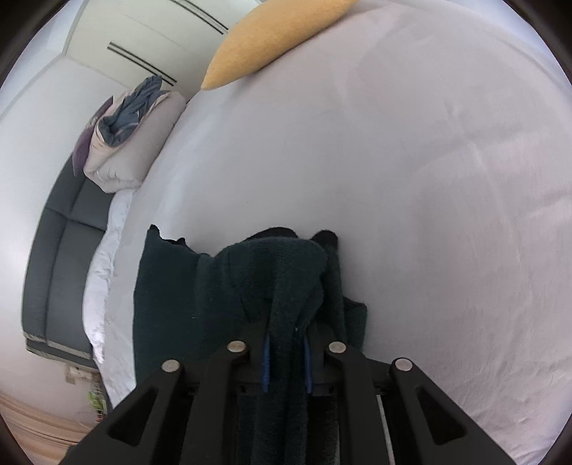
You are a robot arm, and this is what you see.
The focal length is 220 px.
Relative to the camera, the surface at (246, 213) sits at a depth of 23.5 centimetres.
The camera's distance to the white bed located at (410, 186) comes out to 12.7 centimetres.
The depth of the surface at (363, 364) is 6.5 centimetres.
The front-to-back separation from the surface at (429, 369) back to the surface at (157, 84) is 81.9 centimetres.
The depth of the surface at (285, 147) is 23.1 centimetres.
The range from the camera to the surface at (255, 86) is 38.7 centimetres.
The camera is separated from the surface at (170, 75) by 144.6 centimetres.
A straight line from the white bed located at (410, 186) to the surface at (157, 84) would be 150.4 centimetres long.
